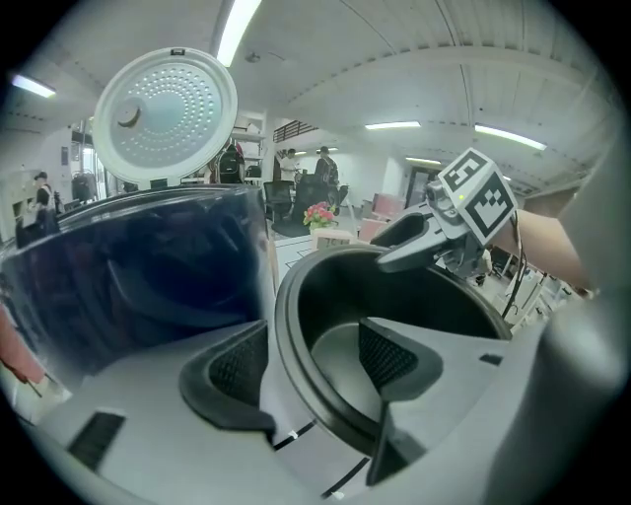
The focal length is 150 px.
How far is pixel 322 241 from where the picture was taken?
0.480 m

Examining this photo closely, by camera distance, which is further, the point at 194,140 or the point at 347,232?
the point at 347,232

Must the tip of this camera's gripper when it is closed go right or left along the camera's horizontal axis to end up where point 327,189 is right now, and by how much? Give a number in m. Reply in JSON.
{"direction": "right", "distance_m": 0.177}

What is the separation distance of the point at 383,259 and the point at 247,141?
361.6 cm

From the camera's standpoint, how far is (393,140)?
375.2cm

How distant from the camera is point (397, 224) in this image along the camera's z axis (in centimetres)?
22.3

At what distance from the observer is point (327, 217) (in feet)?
1.724

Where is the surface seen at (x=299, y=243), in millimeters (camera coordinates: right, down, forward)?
(-57, -22, 555)

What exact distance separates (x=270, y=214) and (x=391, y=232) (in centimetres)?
214.9

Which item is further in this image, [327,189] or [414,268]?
[327,189]

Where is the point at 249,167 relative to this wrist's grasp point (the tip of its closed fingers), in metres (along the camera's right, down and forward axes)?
(-1.298, -1.692, 2.523)

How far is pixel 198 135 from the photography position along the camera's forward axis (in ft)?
0.606

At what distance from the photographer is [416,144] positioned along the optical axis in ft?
11.686

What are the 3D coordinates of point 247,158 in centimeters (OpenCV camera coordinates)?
(-133.3, -182.2, 258.0)

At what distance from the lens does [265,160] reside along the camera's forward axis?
2.821 metres

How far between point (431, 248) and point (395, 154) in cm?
578.4

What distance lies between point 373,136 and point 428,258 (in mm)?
5306

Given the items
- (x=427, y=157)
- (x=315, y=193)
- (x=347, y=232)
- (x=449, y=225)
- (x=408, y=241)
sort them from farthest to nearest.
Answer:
(x=427, y=157)
(x=315, y=193)
(x=347, y=232)
(x=408, y=241)
(x=449, y=225)

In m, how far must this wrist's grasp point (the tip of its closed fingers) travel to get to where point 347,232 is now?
0.423

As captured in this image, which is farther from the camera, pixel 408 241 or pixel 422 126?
pixel 422 126

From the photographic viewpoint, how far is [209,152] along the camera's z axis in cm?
20.3

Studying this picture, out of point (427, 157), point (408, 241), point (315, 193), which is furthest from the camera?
point (427, 157)

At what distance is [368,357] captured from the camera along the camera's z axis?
0.235ft

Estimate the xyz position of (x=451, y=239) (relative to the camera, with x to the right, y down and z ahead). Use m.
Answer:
(0.153, -0.011, 0.132)

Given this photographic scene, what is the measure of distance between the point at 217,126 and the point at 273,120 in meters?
3.730

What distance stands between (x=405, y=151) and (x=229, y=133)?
5986mm
